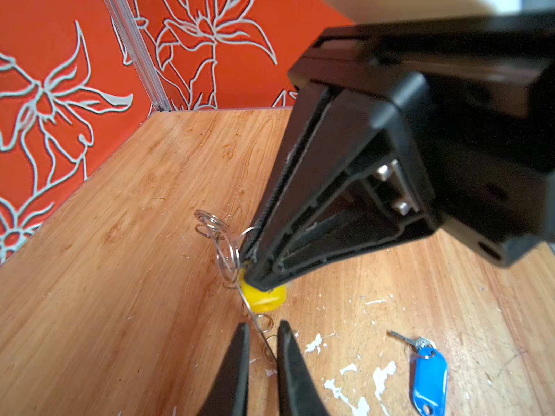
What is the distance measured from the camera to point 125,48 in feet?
1.788

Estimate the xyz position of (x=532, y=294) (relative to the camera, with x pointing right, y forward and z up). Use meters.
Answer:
(0.246, 0.246, -0.078)

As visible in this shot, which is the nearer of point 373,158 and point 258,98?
point 373,158

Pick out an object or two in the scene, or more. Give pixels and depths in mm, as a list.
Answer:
- yellow-tagged key [265,299]: 116 mm

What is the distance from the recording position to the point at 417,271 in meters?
0.270

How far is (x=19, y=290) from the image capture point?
0.302 m

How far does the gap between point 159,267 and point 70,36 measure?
0.483 metres

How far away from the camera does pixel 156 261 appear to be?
0.311 m

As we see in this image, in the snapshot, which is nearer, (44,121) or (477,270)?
(477,270)

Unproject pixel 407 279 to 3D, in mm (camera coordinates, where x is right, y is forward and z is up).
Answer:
(140, 265, -72)

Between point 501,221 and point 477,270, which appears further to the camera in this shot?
point 477,270

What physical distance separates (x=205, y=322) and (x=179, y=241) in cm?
12.1

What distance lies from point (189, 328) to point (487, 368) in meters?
0.274

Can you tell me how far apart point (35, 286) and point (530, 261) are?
0.604 meters

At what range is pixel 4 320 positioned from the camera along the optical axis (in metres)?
0.276

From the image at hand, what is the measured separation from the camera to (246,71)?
58.1cm

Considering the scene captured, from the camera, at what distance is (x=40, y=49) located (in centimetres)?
38.0

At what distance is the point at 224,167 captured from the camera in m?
0.426
